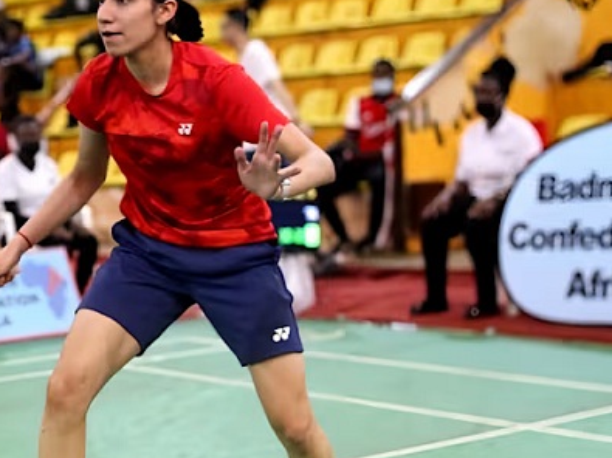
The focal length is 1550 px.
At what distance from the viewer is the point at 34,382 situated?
8.24m

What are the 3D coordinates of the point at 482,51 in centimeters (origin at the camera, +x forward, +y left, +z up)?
(1316, -148, 149)

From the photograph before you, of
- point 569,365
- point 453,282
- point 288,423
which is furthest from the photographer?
point 453,282

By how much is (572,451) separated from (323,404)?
4.94ft

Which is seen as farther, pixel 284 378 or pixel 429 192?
pixel 429 192

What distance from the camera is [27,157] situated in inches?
405

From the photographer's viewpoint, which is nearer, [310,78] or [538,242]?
[538,242]

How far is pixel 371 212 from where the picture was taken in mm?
13068

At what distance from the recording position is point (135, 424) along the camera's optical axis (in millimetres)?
7008

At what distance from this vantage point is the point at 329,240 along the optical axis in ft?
43.9

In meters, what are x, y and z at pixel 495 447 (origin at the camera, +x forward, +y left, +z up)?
(6.40, -0.76, -0.89)

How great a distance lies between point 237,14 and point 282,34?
4.60 meters

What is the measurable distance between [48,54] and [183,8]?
1365 cm

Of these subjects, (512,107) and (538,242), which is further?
(512,107)

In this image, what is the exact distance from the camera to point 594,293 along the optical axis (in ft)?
31.3

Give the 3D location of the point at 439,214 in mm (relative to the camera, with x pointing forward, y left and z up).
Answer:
(10233, -866, 97)

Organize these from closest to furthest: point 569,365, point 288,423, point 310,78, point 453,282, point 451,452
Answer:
point 288,423, point 451,452, point 569,365, point 453,282, point 310,78

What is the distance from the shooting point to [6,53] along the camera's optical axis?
56.2 feet

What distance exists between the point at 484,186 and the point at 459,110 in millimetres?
3072

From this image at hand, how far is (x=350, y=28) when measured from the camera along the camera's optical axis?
15.2 metres

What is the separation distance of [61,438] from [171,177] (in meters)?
0.77

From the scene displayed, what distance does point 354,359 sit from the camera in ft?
29.0

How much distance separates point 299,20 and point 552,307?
7.15 m
